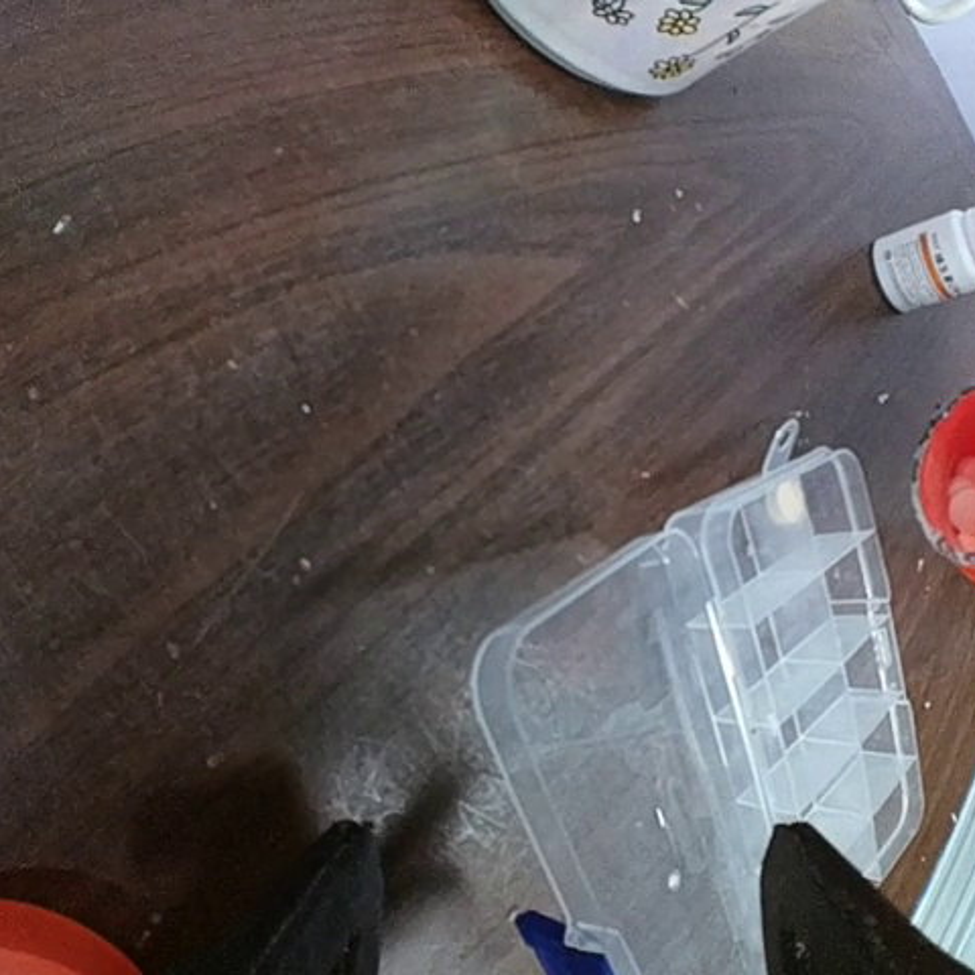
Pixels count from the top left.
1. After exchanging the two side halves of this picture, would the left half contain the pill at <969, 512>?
yes
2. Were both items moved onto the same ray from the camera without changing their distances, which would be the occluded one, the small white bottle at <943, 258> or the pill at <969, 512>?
the small white bottle
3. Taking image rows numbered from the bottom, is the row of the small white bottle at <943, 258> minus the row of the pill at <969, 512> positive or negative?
positive
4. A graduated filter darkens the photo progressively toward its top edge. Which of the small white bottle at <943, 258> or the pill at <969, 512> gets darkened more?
the small white bottle
